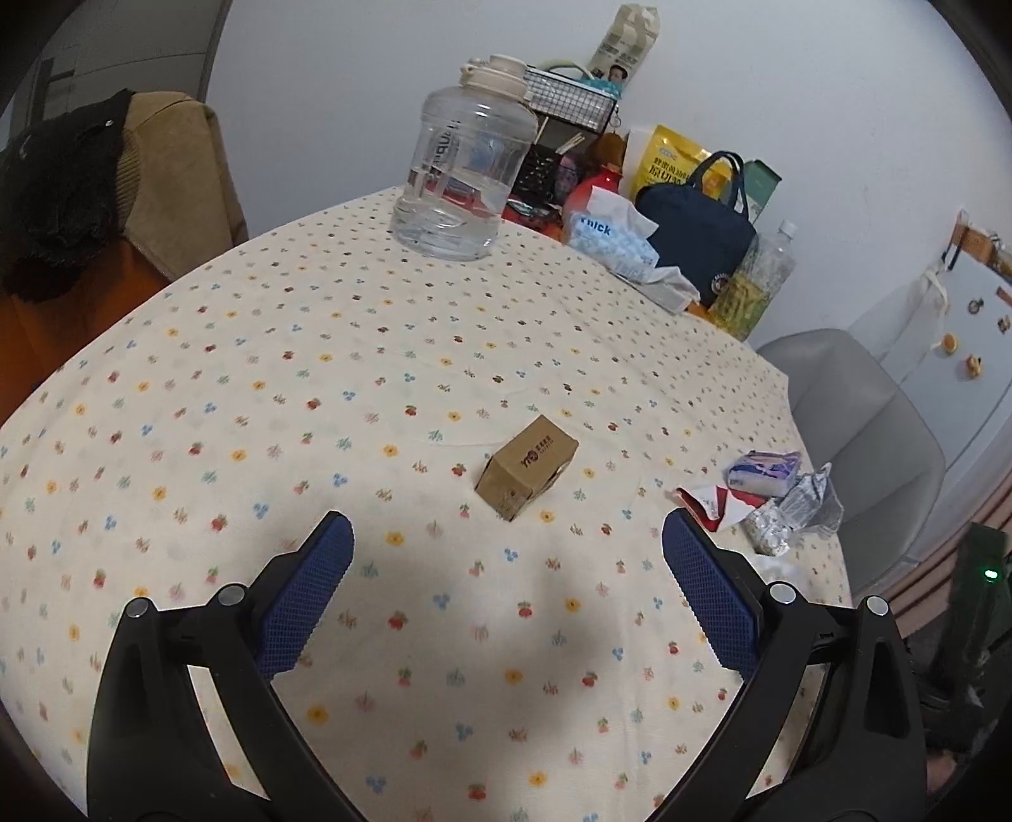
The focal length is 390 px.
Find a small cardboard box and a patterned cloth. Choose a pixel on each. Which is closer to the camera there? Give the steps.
Small cardboard box: at (532, 460), depth ≈ 18.2 cm
Patterned cloth: at (486, 666), depth ≈ 13.2 cm
Compare the depths: 13.2 < 18.2
Closer to the camera: patterned cloth
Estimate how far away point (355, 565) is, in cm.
14.5
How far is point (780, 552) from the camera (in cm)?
21.4
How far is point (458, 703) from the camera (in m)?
0.12
